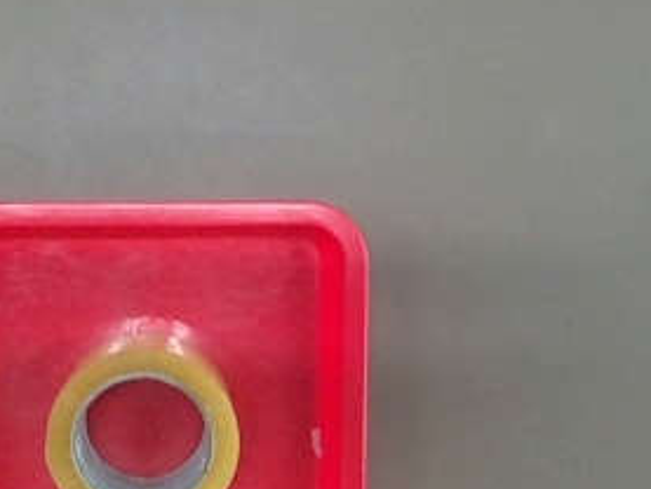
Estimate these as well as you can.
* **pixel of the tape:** (x=144, y=450)
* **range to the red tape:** Red tape not visible.
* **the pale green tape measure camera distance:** Not in this picture.
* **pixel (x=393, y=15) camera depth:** 0.573 metres.
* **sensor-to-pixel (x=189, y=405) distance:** 0.574 metres.
